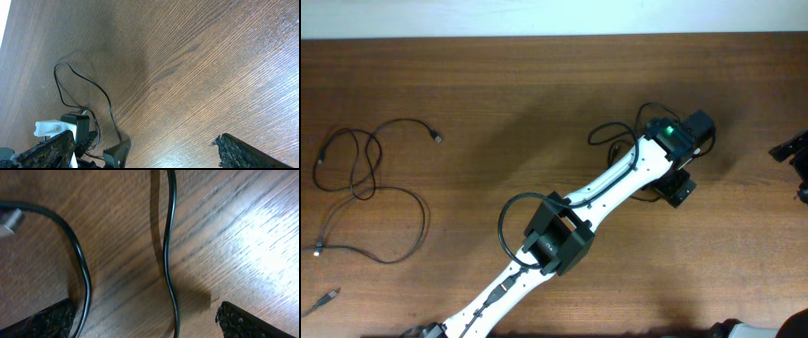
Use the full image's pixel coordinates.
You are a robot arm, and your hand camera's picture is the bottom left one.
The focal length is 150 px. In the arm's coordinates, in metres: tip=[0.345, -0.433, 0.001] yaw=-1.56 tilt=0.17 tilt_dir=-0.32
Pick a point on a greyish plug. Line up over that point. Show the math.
Greyish plug: at (9, 219)
Spot straight below the gripper: (147, 301)
Offset right in the picture ≈ -0.073 m
Offset up in the picture ≈ 0.054 m
Picture right, in the arm's axes = (cos(yaw), sin(yaw)) = (cos(-1.56), sin(-1.56)) = (0.011, -1.000)
Picture up, in the arm's axes = (-sin(yaw), cos(yaw)) = (1.000, 0.011)
Move = offset right · picture right + offset up · picture up = -0.073 · (0.011, -1.000) + 0.054 · (1.000, 0.011) = (0.053, 0.074) m
Target = tip + move = (0.345, -0.433) + (0.053, 0.074) = (0.398, -0.359) m
Distance to move = √(0.053² + 0.074²) = 0.091 m
Lined up to begin with (within 0.02 m)? 0.091 ≥ 0.02, so no
